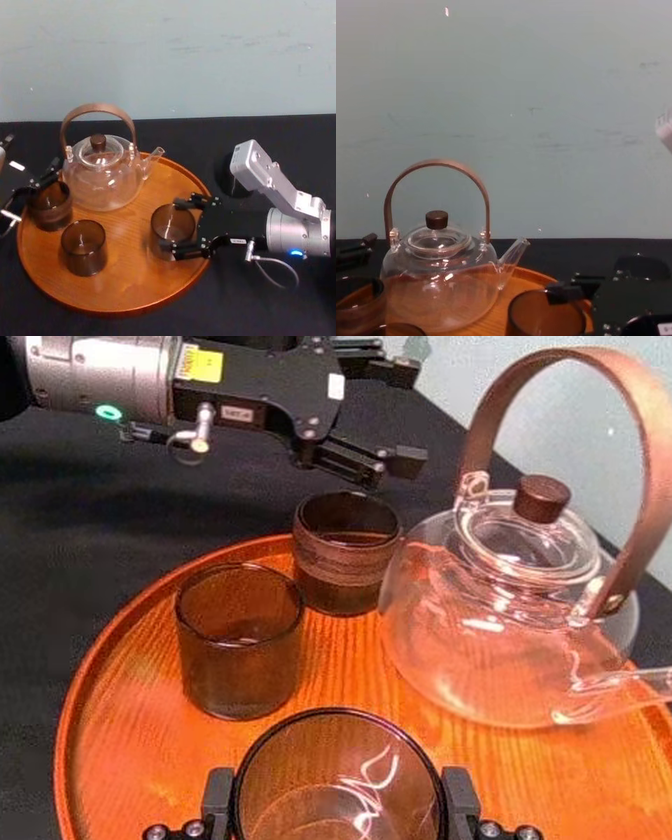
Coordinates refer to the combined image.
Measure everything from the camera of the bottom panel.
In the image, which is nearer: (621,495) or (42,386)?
(42,386)

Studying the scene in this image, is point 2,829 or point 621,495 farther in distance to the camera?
point 621,495

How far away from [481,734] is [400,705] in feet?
0.157

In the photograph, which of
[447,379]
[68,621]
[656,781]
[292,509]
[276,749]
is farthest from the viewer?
[447,379]

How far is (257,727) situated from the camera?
29.5cm

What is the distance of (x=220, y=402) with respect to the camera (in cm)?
32.7

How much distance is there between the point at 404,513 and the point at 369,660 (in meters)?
0.200

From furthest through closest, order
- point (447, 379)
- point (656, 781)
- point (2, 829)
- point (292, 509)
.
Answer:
1. point (447, 379)
2. point (292, 509)
3. point (656, 781)
4. point (2, 829)

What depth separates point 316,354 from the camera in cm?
35.1

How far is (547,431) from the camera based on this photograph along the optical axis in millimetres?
569

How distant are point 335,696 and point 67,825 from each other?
15.2 centimetres

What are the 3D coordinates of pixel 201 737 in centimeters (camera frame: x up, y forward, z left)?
(-7.9, 28.6, 7.1)

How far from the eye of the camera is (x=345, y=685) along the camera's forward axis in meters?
0.327

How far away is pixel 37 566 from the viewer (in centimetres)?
38.8

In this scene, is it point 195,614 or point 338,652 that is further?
point 338,652

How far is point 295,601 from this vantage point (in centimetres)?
30.2

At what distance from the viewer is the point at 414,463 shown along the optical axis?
12.98 inches

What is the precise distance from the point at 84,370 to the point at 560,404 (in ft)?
1.425

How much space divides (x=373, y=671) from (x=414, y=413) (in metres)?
0.460

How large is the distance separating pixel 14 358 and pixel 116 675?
186mm

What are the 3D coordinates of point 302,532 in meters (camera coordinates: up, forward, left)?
(0.035, 0.355, 0.022)

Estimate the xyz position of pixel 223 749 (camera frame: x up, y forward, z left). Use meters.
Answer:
(-0.085, 0.281, 0.059)

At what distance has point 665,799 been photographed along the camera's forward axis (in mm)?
284
